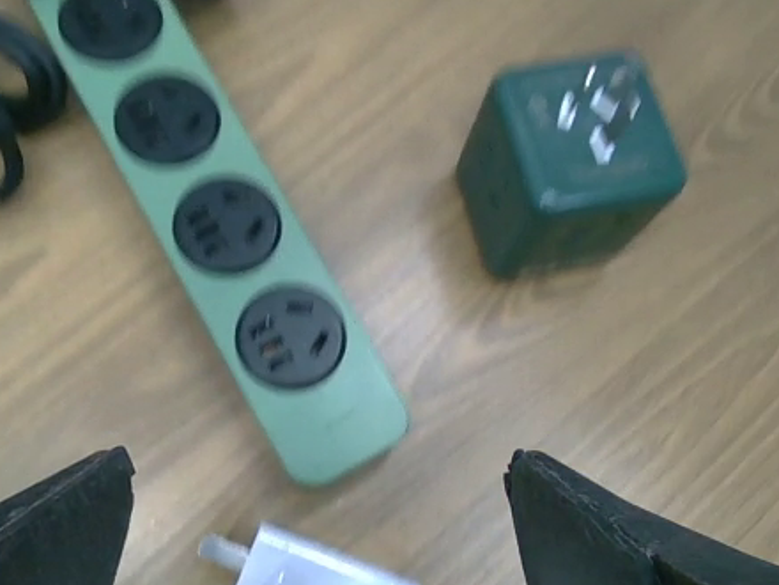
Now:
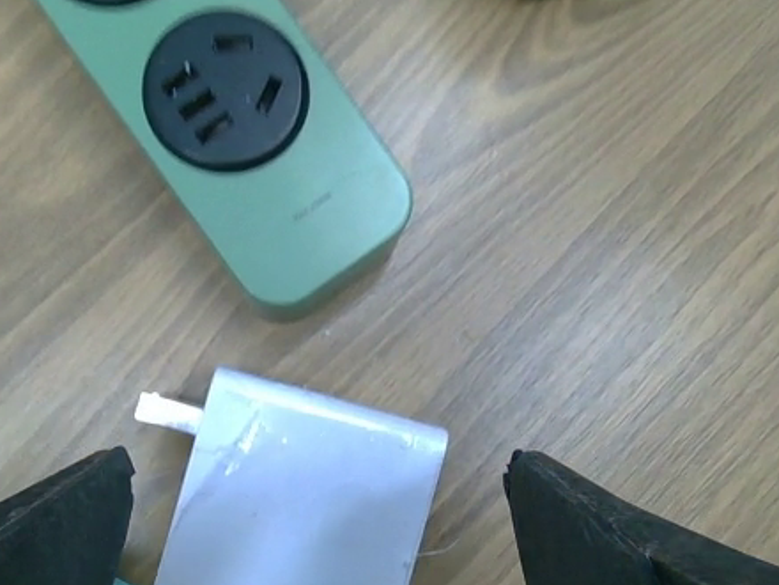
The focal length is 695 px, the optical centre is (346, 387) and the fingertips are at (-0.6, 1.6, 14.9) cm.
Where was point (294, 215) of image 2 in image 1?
[327, 421]
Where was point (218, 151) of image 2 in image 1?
[281, 375]
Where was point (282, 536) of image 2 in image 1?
out of view
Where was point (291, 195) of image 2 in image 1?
[326, 408]
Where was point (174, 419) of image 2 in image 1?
[223, 556]
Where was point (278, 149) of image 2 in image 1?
[321, 378]
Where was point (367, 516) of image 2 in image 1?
out of view
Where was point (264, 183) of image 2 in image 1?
[309, 398]
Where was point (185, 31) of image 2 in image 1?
[269, 297]
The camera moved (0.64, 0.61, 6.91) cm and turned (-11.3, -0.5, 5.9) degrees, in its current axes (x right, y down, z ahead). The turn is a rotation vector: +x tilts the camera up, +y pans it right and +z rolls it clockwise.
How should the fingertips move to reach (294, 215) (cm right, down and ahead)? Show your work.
In image 1: (327, 421)
Lens distortion: small
Without the rotation = (327, 421) rotated by (11.3, 0.5, -5.9) degrees = (329, 285)
Shift in y = 285 − 215 = 70 px
Pixels from centre = 285 − 387 = -102 px
Depth = (focal length × move down − pixels from centre × move ahead) / shift = (695 × 0.61 − (-102) × 6.91) / 70 = (423.95 − (-704.82)) / 70 = 1128.77 / 70 = 16.1 cm
Right of the camera = (x − centre x) × depth / focal length = (294 − 346) × 16.1 / 695 = -1.2 cm
Down from the camera = (y − centre y) × depth / focal length = (215 − 387) × 16.1 / 695 = -4.0 cm
From the fingertips = (right, down, depth) − fingertips = (-1.2, -4.0, 16.1) − (-0.6, 1.6, 14.9) = (-0.6, -5.6, 1.2) cm
Between the fingers? no
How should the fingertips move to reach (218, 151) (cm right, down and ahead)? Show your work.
In image 1: (281, 375)
Lens distortion: small
Without the rotation = (281, 375) rotated by (11.3, 0.5, -5.9) degrees = (278, 243)
Shift in y = 243 − 151 = 92 px
Pixels from centre = 243 − 387 = -144 px
Depth = (focal length × move down − pixels from centre × move ahead) / shift = (695 × 0.61 − (-144) × 6.91) / 92 = (423.95 − (-995.04)) / 92 = 1418.99 / 92 = 15.4 cm
Right of the camera = (x − centre x) × depth / focal length = (218 − 346) × 15.4 / 695 = -2.8 cm
Down from the camera = (y − centre y) × depth / focal length = (151 − 387) × 15.4 / 695 = -5.2 cm
From the fingertips = (right, down, depth) − fingertips = (-2.8, -5.2, 15.4) − (-0.6, 1.6, 14.9) = (-2.2, -6.8, 0.5) cm
Between the fingers? no
